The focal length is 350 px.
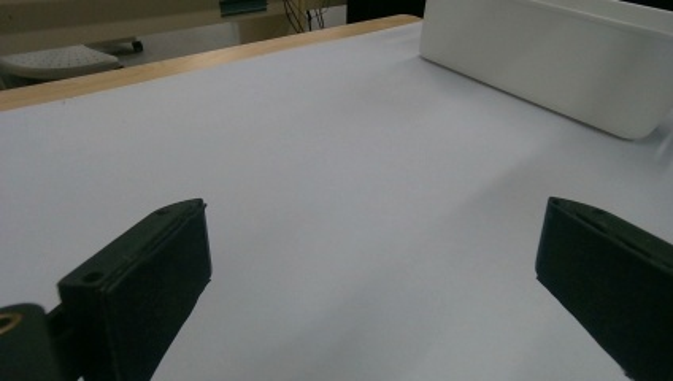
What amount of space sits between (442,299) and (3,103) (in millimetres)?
435

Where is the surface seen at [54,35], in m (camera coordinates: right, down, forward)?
(-0.903, -0.495, 1.093)

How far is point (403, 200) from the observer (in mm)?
243

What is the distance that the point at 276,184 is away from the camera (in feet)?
0.805

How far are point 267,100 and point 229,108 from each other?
38mm

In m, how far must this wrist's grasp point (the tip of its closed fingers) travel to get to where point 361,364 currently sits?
0.084

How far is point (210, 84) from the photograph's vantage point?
352 millimetres

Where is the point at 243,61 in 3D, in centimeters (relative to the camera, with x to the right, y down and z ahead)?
(-11.0, -15.2, 40.4)

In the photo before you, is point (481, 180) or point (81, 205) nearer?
point (81, 205)

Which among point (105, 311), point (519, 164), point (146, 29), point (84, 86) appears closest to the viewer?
point (105, 311)

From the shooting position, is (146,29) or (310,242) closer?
(310,242)

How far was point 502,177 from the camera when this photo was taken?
27.2cm

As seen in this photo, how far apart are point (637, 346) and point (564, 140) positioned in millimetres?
306

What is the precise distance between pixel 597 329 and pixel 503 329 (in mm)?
111

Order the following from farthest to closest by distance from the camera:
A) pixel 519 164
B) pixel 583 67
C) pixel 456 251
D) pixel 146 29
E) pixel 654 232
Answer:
1. pixel 146 29
2. pixel 583 67
3. pixel 519 164
4. pixel 654 232
5. pixel 456 251

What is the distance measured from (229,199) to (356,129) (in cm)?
13.3

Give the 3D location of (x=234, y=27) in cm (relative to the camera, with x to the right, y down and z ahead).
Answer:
(-67.9, -107.5, 226.4)

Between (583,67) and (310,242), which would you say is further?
(583,67)

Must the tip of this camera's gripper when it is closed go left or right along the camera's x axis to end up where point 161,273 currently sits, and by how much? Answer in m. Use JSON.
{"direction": "left", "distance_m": 0.045}

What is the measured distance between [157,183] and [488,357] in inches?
8.90

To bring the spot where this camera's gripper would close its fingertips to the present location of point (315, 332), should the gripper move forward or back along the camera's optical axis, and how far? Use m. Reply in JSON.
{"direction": "forward", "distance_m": 0.053}

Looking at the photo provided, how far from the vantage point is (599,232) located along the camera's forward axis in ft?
0.242

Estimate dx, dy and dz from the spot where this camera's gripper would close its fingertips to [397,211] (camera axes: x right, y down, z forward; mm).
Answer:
(31, 7, 120)

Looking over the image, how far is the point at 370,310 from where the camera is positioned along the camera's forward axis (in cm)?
17.8

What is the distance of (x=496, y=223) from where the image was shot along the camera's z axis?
23.2 cm

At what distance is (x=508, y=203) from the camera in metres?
0.248

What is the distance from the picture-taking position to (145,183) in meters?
0.236
